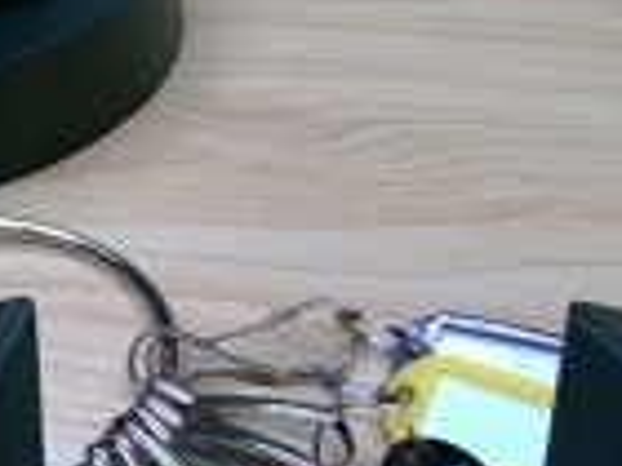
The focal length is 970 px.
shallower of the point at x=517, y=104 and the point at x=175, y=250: the point at x=175, y=250
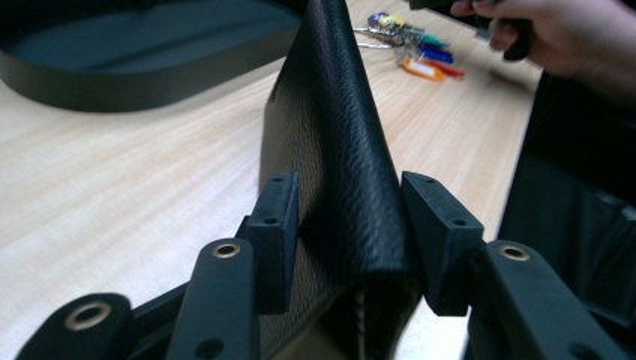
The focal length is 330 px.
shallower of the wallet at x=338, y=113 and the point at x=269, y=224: the point at x=269, y=224
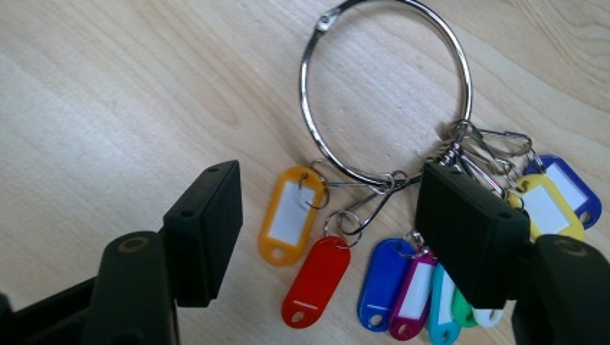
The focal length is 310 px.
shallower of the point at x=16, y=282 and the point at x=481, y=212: the point at x=481, y=212
